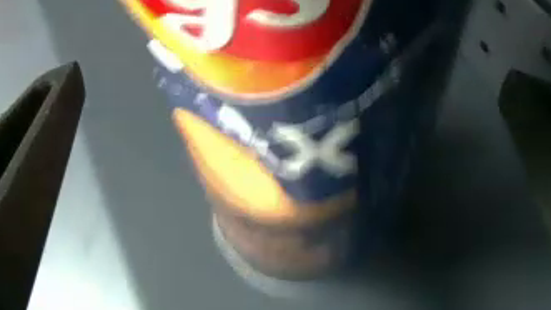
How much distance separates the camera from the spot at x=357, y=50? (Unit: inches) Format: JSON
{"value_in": 3.2}
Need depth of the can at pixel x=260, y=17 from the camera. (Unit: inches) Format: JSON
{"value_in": 2.8}
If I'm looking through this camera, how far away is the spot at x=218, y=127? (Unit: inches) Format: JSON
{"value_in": 4.1}
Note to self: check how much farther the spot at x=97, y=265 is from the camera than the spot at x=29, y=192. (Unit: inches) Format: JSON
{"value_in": 5.3}
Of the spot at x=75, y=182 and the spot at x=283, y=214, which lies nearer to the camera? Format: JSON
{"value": "spot at x=283, y=214"}
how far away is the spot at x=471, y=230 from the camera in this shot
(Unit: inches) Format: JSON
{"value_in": 8.7}
